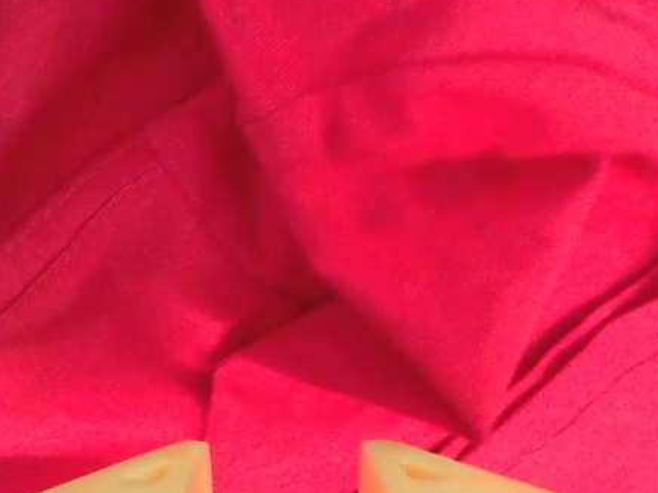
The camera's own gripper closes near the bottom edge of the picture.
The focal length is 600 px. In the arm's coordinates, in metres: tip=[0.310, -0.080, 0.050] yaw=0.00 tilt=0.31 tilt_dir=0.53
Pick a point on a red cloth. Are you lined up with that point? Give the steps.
Red cloth: pixel (284, 173)
Where the gripper would land: (246, 380)
Offset right in the picture ≈ 0.007 m
Offset up in the picture ≈ 0.042 m
Picture right, in the arm's axes = (cos(yaw), sin(yaw)) = (cos(0.00), sin(0.00)) = (1.000, 0.000)
Picture up, in the arm's axes = (-sin(yaw), cos(yaw)) = (0.000, 1.000)
Move = offset right · picture right + offset up · picture up = 0.007 · (1.000, 0.000) + 0.042 · (0.000, 1.000) = (0.007, 0.042) m
Goal = tip + move = (0.310, -0.080) + (0.007, 0.042) = (0.317, -0.038) m
Length of the move = √(0.007² + 0.042²) = 0.043 m
Lined up (within 0.02 m)? 0.043 ≥ 0.02, so no
